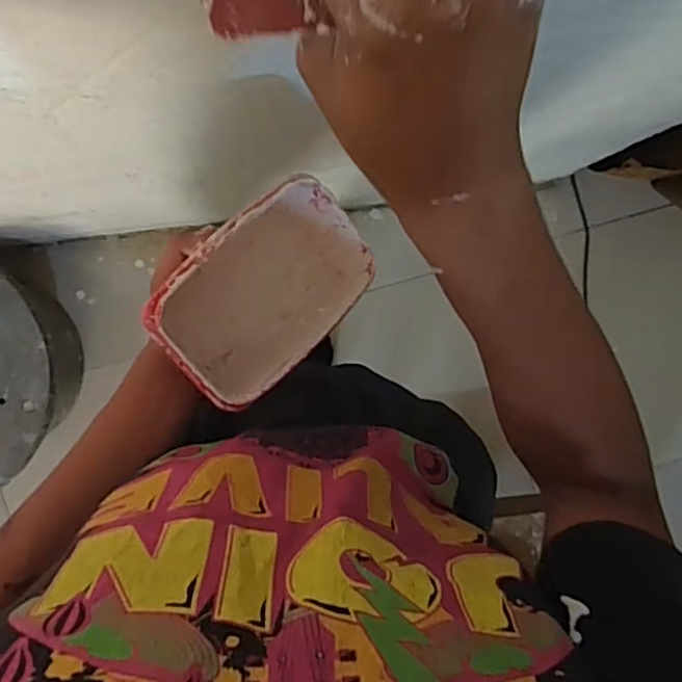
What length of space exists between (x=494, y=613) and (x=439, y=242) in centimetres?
17.1

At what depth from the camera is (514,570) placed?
13.80 inches

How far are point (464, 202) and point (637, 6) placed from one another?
385mm

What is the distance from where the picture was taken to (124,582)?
0.963 ft

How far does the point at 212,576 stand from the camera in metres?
0.301

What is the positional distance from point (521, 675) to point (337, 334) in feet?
4.181

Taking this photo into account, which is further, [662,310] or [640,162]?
[662,310]

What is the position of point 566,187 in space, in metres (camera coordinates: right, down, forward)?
(0.529, -0.360, 1.571)

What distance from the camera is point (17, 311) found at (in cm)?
117.2

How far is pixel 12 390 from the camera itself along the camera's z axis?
1.181 meters

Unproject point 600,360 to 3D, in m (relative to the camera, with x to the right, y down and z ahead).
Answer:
(0.145, 0.011, 0.374)

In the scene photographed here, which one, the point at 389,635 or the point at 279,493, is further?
the point at 279,493

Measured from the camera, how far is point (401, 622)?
288 mm

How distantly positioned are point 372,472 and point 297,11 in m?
0.262

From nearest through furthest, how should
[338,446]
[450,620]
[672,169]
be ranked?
[450,620], [338,446], [672,169]

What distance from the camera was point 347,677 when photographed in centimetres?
25.9

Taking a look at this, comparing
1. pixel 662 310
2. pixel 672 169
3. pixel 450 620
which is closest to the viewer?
pixel 450 620

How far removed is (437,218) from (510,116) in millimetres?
50

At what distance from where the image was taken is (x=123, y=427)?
500mm

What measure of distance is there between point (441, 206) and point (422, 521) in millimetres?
202

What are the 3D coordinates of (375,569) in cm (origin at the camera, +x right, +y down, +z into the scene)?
(1.7, 10.9, 31.9)

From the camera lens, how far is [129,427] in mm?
503

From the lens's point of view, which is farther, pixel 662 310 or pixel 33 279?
pixel 662 310
